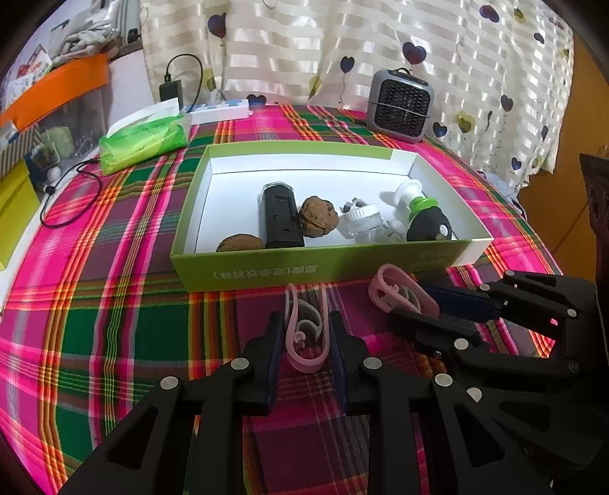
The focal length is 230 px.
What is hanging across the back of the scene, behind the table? A curtain with heart designs
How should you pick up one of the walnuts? Close your fingers gently around its middle, since its rounded shell could roll or slip.
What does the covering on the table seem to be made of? Woven fabric
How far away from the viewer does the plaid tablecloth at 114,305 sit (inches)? Depth: 4.7 inches.
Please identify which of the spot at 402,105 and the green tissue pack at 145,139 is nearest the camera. Going with the green tissue pack.
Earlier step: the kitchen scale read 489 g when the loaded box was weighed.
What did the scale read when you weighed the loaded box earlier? The scale read 489 g.
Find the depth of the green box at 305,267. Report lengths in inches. Maybe 5.2 inches.
